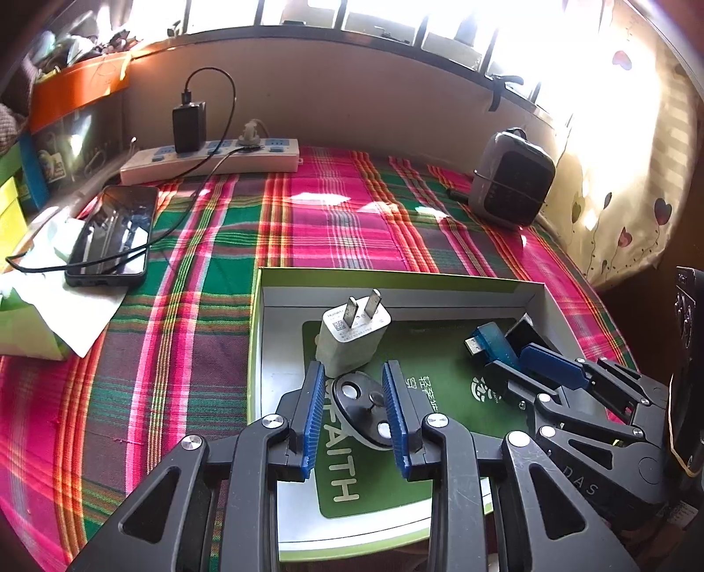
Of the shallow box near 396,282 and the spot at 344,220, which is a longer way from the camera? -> the spot at 344,220
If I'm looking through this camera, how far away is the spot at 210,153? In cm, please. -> around 27.2 cm
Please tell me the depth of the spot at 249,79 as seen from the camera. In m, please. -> around 0.318 m
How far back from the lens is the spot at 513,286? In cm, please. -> around 19.9 cm
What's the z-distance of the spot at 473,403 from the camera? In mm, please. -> around 155 mm
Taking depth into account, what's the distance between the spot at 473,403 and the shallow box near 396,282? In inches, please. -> around 3.8 in
